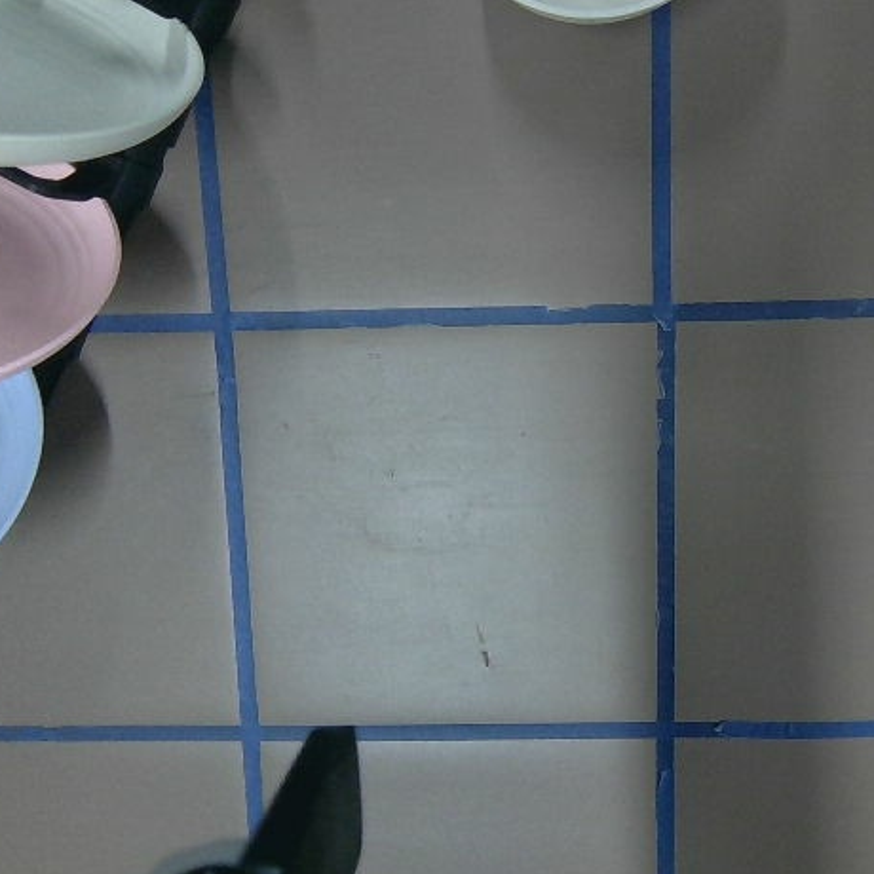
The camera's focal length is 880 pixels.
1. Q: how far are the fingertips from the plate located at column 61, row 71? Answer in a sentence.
The distance separating the plate located at column 61, row 71 from the fingertips is 16in.
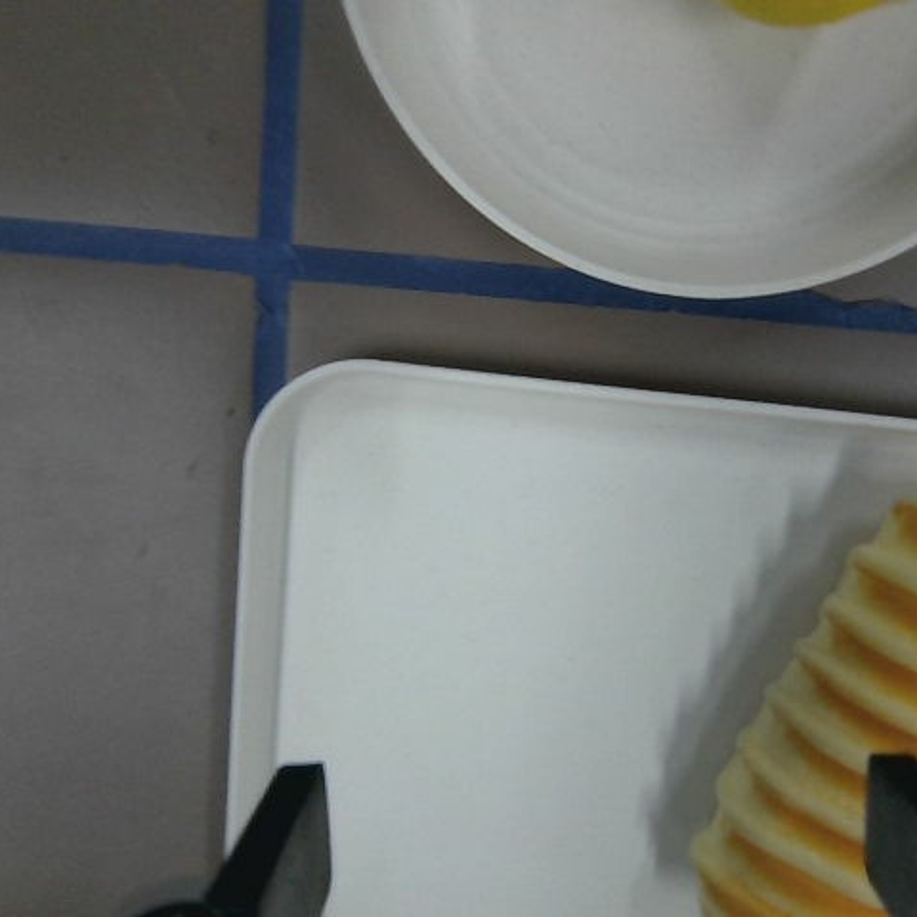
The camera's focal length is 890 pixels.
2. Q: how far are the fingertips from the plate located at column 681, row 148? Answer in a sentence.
The distance separating the plate located at column 681, row 148 from the fingertips is 7in.
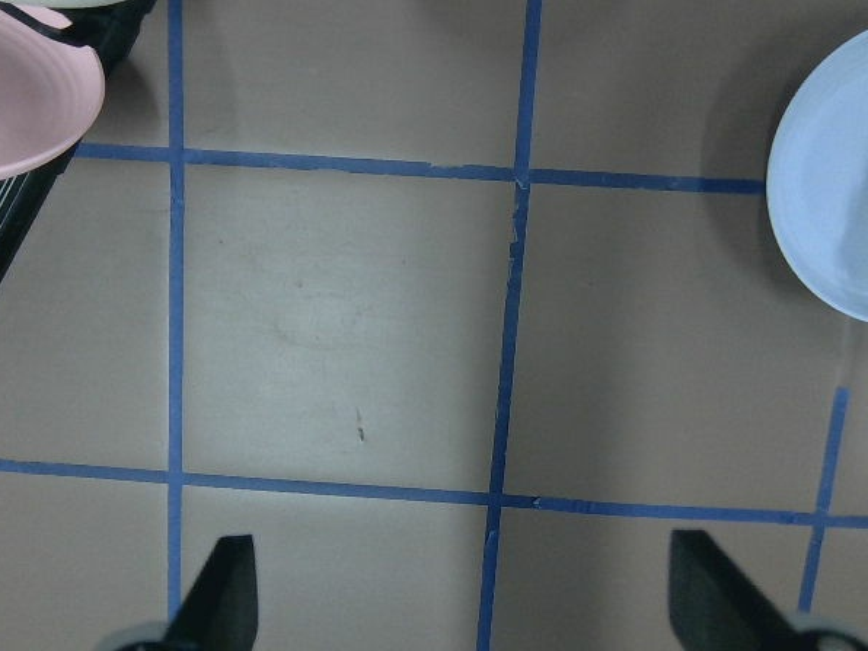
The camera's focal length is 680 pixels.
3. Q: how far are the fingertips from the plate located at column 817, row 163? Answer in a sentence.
The distance separating the plate located at column 817, row 163 from the fingertips is 17in.
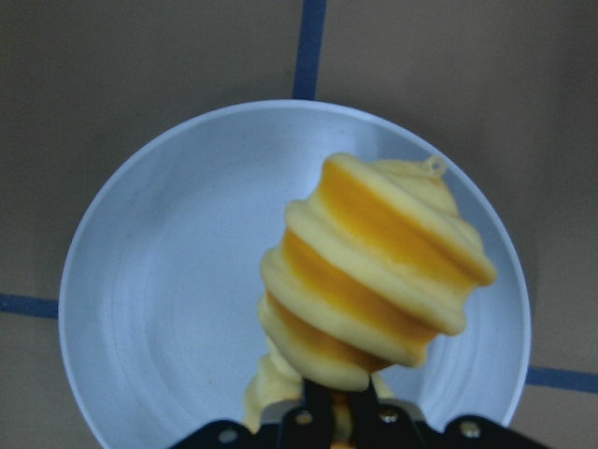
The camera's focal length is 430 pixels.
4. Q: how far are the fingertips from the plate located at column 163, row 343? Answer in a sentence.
The distance separating the plate located at column 163, row 343 from the fingertips is 4in.
